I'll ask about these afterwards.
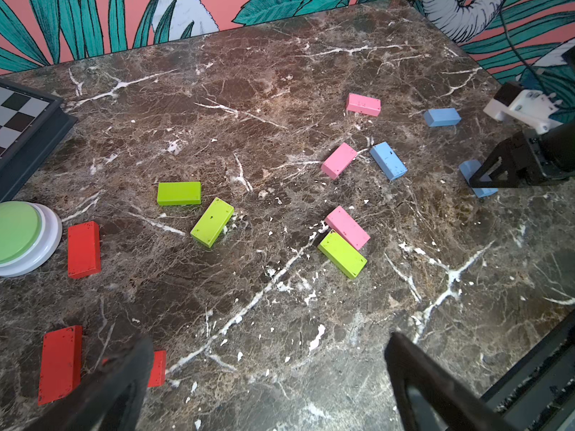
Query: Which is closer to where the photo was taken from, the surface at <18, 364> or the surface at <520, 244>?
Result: the surface at <18, 364>
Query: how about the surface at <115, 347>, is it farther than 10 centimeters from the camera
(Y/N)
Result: Y
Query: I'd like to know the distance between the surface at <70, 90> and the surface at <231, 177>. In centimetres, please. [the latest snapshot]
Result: ~32.1 centimeters
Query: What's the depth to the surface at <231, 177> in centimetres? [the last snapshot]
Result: ~36.6 centimeters
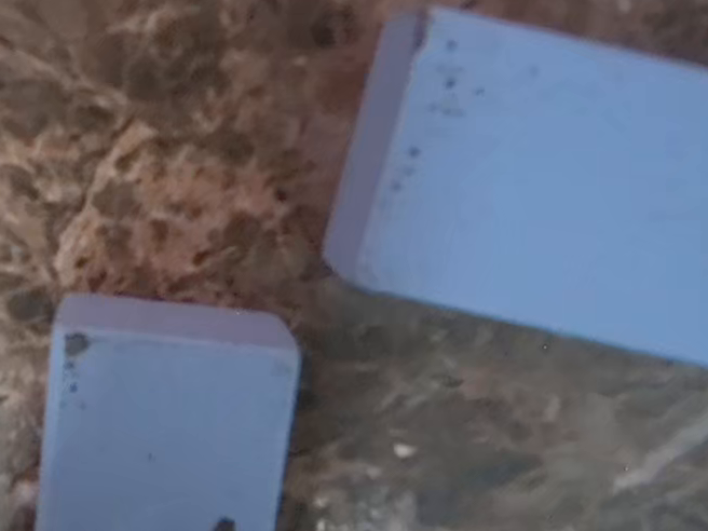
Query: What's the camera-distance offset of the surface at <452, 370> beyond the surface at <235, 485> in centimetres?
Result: ~2.1 centimeters
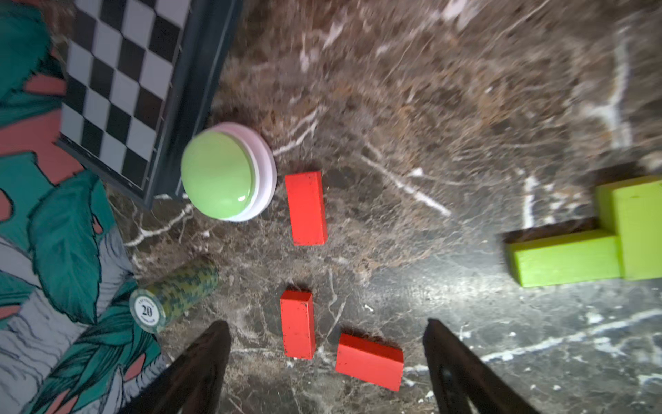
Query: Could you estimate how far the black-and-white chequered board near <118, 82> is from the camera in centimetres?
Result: ~20.2 centimeters
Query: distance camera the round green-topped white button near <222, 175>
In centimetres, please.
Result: ~19.6 centimeters
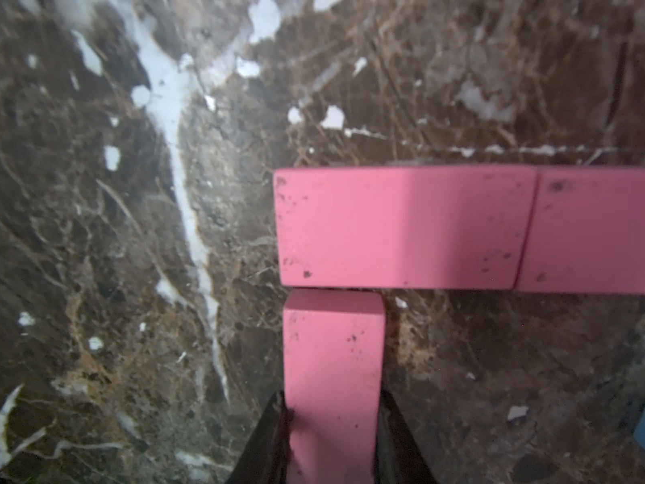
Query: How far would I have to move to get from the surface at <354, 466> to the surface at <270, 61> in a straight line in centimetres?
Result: ~11.3 centimeters
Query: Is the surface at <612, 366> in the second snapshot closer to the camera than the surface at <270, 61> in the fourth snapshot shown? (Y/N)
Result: N
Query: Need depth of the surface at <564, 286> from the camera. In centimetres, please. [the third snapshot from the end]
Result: ~9.1 centimeters
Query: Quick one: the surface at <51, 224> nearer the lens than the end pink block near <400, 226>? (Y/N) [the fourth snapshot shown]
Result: N
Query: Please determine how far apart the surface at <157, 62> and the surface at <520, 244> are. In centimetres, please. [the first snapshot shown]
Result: ~68.6 centimeters
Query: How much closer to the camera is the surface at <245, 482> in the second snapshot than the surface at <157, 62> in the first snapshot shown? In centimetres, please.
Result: 35.1 centimeters
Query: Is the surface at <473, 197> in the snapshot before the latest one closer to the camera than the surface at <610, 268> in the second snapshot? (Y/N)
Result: N
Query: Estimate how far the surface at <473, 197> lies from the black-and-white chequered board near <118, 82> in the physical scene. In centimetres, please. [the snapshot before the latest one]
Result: ~31.2 centimeters
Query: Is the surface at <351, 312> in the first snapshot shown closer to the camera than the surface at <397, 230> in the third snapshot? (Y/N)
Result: N
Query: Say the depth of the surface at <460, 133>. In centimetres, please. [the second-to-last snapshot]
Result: ~17.6 centimeters
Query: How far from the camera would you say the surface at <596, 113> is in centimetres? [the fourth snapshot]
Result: ~6.8 centimeters
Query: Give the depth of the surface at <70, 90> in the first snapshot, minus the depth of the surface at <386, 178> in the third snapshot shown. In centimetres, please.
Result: 18.2 centimeters
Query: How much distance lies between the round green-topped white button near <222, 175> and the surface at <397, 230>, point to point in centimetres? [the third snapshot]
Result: ~15.6 centimeters
